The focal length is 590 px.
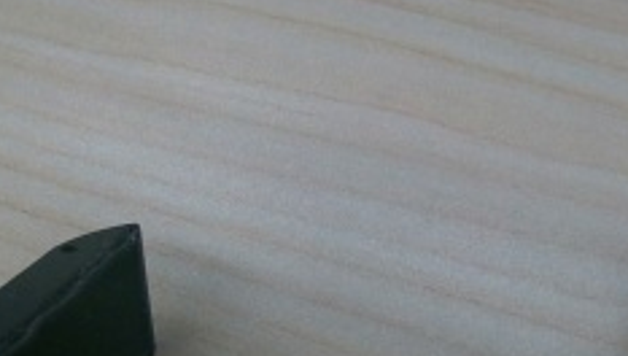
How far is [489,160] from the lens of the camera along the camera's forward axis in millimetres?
114

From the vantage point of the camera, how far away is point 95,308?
7.3 cm

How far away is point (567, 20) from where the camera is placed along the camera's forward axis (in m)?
0.130

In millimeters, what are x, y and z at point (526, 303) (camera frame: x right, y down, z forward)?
(37, 22, 99)

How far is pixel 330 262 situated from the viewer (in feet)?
0.349

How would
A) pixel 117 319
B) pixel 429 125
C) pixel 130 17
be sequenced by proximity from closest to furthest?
pixel 117 319 < pixel 429 125 < pixel 130 17

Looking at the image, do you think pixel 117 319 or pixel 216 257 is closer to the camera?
pixel 117 319

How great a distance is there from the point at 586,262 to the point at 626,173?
0.071 ft

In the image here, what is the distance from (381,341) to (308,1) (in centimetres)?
8.1

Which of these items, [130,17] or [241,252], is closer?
[241,252]

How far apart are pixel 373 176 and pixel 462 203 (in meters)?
0.018

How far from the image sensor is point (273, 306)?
10.3cm

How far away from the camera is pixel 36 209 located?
118mm

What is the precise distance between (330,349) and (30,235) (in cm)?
6.1

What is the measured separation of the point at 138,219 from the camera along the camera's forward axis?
11.5 centimetres

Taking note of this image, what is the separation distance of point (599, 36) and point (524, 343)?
0.239 ft

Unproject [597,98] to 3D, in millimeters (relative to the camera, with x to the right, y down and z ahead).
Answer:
(59, -17, 119)

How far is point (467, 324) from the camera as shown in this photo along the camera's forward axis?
98 millimetres

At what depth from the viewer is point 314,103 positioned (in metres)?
0.124

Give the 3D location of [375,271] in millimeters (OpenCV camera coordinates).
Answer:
(11, 17, 105)

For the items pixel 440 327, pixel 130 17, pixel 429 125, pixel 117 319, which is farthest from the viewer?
pixel 130 17

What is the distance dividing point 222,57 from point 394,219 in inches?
2.13
